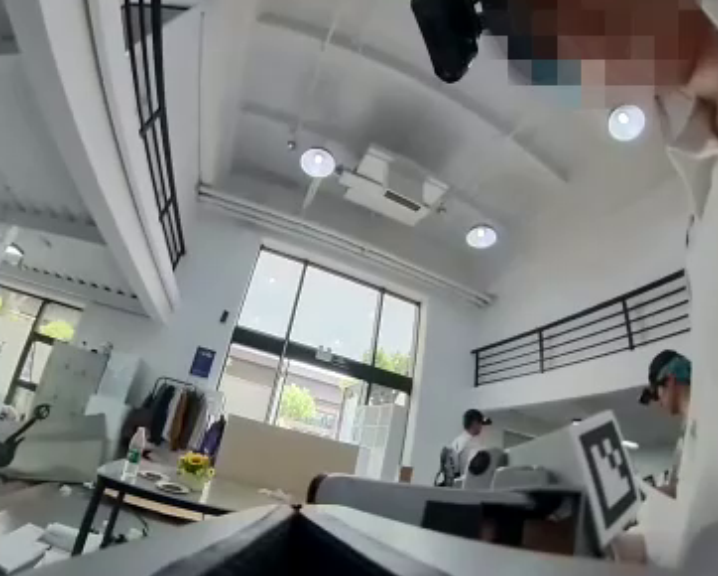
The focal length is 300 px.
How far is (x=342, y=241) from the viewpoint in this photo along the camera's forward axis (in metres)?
5.699

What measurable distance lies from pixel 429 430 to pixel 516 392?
5.531 feet

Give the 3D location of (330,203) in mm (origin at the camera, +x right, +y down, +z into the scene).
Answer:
(-543, -1711, 6102)

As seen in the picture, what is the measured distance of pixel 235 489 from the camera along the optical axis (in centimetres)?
132.6

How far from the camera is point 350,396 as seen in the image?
5.206 meters

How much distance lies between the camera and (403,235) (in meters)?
6.558

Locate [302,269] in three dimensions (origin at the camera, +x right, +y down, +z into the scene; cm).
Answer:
(-109.1, -38.8, 585.8)

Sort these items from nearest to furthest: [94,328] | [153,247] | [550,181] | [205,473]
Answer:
[205,473], [153,247], [94,328], [550,181]

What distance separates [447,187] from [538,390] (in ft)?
11.664

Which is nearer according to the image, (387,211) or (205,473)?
(205,473)

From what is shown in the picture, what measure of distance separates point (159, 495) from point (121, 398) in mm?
3219

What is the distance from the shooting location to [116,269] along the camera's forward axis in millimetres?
3290

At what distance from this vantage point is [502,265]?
654.9 cm

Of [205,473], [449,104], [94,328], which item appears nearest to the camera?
[205,473]

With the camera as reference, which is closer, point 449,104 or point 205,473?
point 205,473

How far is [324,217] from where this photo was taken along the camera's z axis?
231.12 inches

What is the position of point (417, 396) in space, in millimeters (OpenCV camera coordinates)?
(1140, 1963, 5365)

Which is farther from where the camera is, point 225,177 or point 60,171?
point 225,177

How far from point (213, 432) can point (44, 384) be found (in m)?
2.567

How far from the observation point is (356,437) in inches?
175.46

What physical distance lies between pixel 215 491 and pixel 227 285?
4092 millimetres

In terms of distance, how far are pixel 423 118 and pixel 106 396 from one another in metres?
6.303

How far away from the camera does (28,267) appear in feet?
10.509
